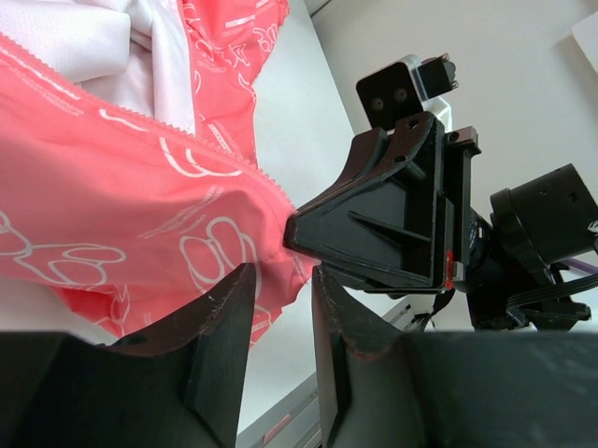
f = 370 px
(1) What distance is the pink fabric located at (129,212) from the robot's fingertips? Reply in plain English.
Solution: It measures 62 mm.
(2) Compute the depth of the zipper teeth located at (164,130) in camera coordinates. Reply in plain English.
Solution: Depth: 130 mm.
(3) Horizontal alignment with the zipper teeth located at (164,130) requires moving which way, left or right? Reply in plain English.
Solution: left
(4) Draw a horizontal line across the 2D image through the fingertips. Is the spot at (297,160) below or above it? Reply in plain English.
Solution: The spot at (297,160) appears above the fingertips in the 2D image.
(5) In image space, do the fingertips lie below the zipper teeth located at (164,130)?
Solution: Yes.
